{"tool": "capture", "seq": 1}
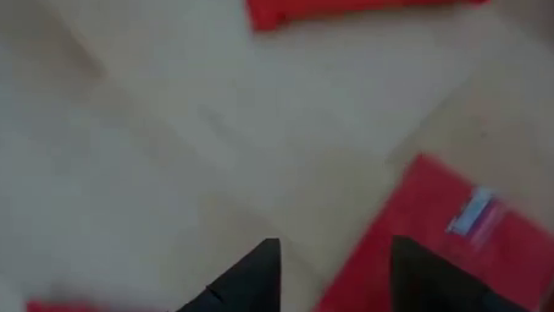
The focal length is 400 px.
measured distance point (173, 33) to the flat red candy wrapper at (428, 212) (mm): 119
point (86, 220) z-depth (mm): 161
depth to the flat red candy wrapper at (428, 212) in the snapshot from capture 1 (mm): 141
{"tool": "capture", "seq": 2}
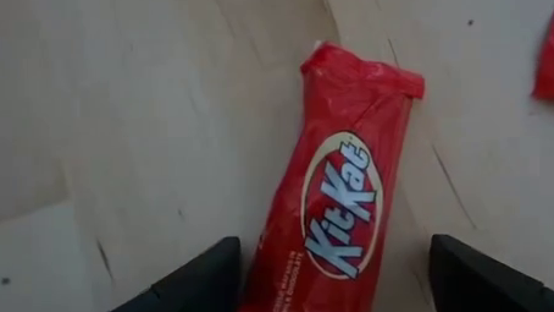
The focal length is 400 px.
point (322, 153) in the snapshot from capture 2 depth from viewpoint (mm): 101
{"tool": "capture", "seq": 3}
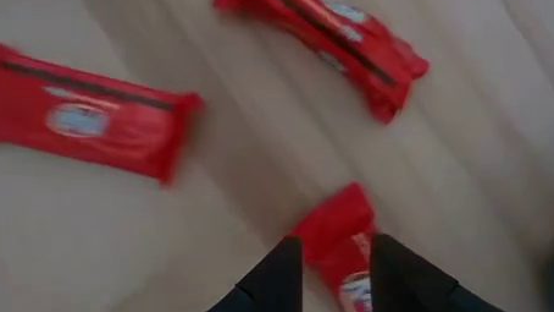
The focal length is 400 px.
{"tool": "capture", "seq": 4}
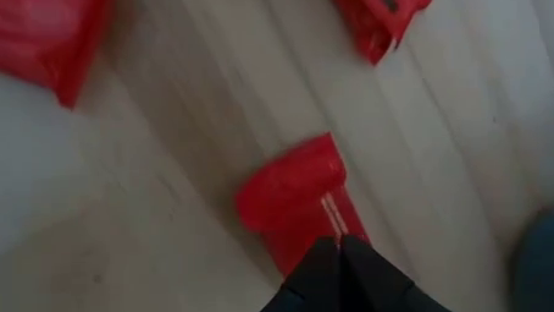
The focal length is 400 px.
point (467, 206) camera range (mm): 145
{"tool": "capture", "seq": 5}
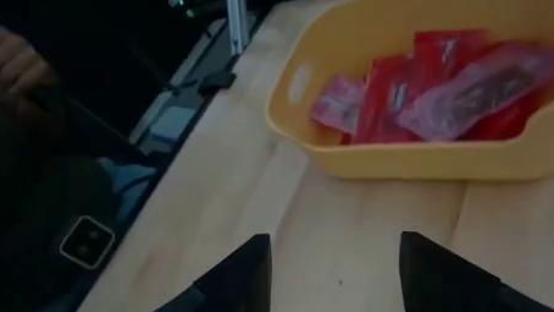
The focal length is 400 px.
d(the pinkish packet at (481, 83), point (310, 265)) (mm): 176
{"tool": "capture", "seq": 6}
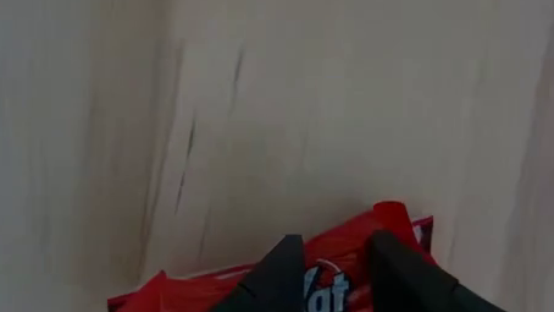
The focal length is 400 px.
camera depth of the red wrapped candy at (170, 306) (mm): 94
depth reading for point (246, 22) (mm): 113
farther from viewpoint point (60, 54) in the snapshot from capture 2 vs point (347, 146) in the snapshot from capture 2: point (60, 54) in the snapshot from capture 2
